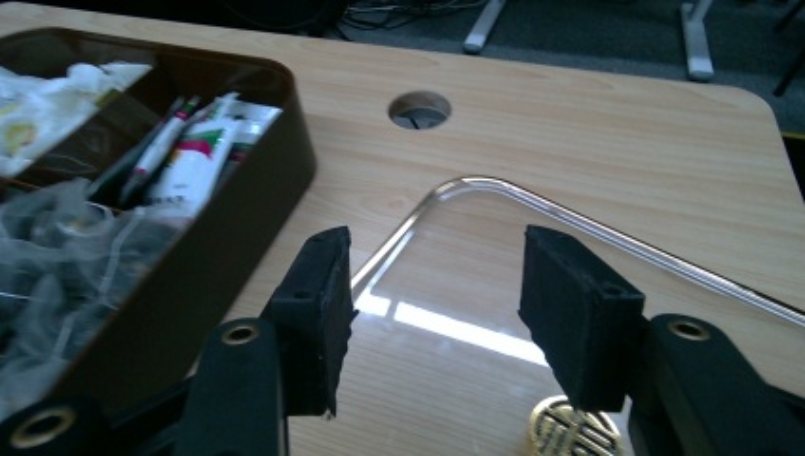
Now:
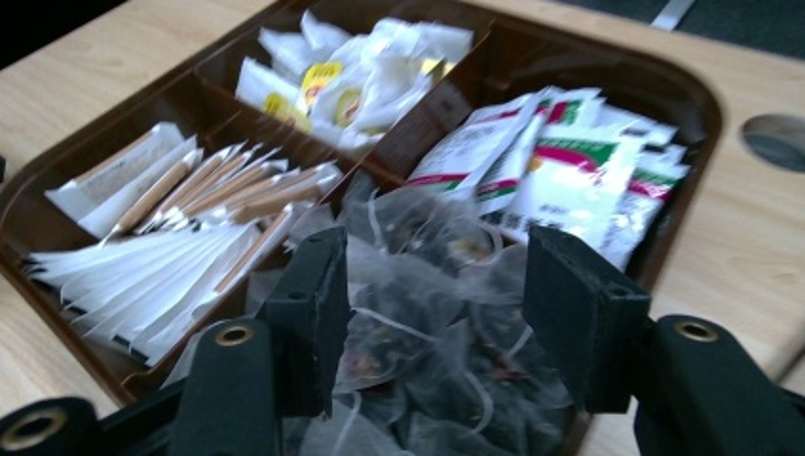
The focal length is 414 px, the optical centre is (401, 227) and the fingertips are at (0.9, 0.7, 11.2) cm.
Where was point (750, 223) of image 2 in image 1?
[382, 171]
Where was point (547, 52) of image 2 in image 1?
[223, 71]
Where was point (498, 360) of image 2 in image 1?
[87, 300]
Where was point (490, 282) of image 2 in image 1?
[90, 246]
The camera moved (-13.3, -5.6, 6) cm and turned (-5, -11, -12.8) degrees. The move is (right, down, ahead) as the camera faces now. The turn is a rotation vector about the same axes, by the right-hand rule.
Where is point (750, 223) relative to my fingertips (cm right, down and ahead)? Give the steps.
Match in image 1: (382, 171)
Lens distortion: small
Without the rotation = (382, 171) rotated by (5, 11, 12.8) degrees = (479, 139)
Shift in x = 479 - 750 = -271 px
Pixels from centre = 479 - 401 = 78 px
Depth = (focal length * move right - pixels from centre * move ahead) / shift = (414 * (-13.3) - 78 * 6) / (-271) = (-5506.2 - 468) / (-271) = -5974.2 / (-271) = 22.0 cm
Right of the camera ≈ 18.8 cm
Down from the camera ≈ -0.2 cm
Offset = (right, down, depth) - fingertips = (18.8, -0.2, 22.0) - (0.9, 0.7, 11.2) = (17.9, -0.9, 10.8) cm
Would the fingertips close on that exact spot? no
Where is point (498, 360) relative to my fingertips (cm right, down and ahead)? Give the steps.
Match in image 1: (87, 300)
Lens distortion: small
Without the rotation = (87, 300) rotated by (5, 11, 12.8) degrees = (195, 203)
Shift in x = 195 - 498 = -303 px
Pixels from centre = 195 - 401 = -206 px
Depth = (focal length * move right - pixels from centre * move ahead) / shift = (414 * (-13.3) - (-206) * 6) / (-303) = (-5506.2 - (-1236)) / (-303) = -4270.2 / (-303) = 14.1 cm
Right of the camera = (x - centre x) * depth / focal length = (498 - 401) * 14.1 / 414 = 3.3 cm
Down from the camera = (y - centre y) * depth / focal length = (360 - 227) * 14.1 / 414 = 4.5 cm
Offset = (right, down, depth) - fingertips = (3.3, 4.5, 14.1) - (0.9, 0.7, 11.2) = (2.4, 3.8, 2.9) cm
Would the fingertips close on that exact spot? no
